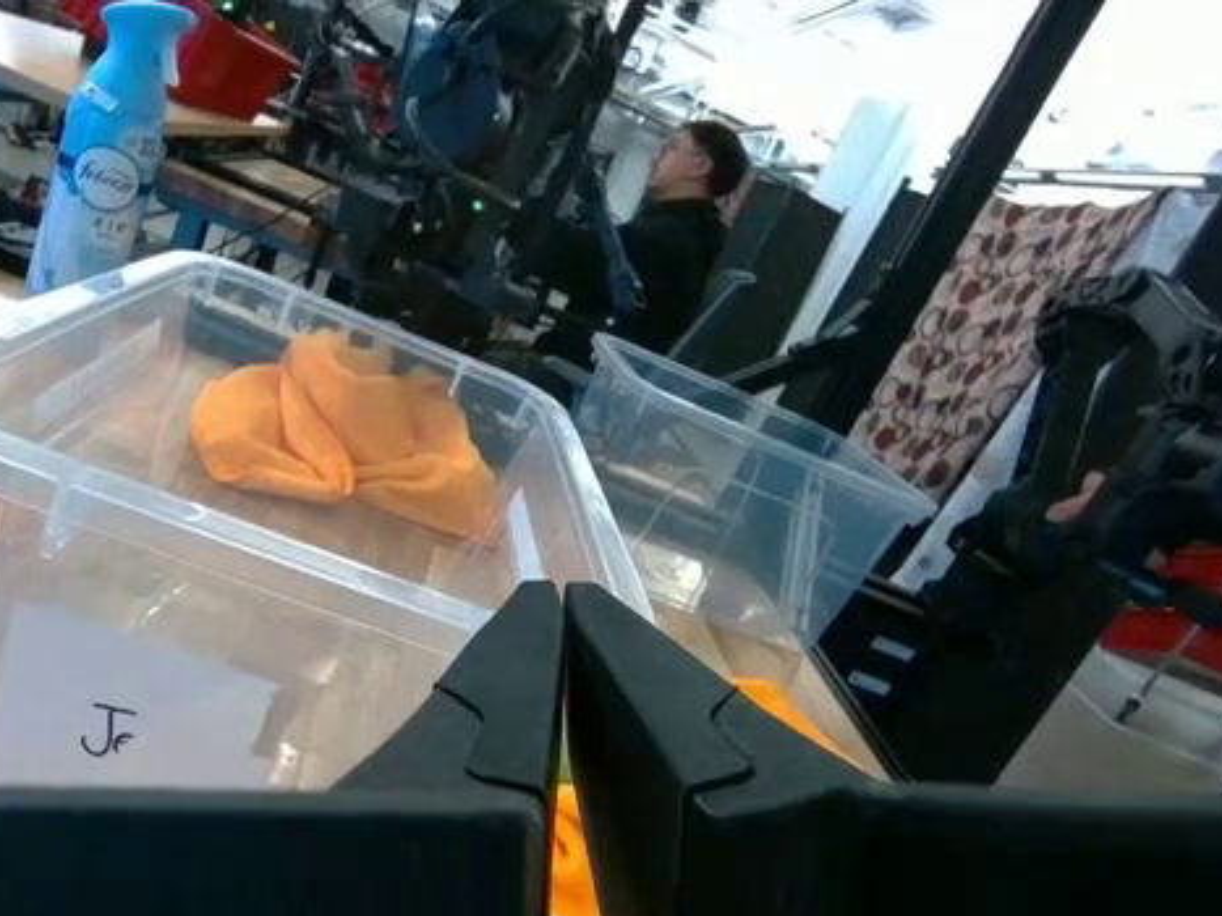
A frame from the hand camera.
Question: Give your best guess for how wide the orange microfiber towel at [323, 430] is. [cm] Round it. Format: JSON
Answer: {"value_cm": 7}

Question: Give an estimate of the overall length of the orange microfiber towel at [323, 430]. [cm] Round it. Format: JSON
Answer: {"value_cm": 13}

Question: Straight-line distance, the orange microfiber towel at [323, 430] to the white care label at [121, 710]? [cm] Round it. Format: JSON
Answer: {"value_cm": 20}

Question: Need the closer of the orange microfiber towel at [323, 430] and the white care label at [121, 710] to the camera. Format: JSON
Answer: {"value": "white care label"}

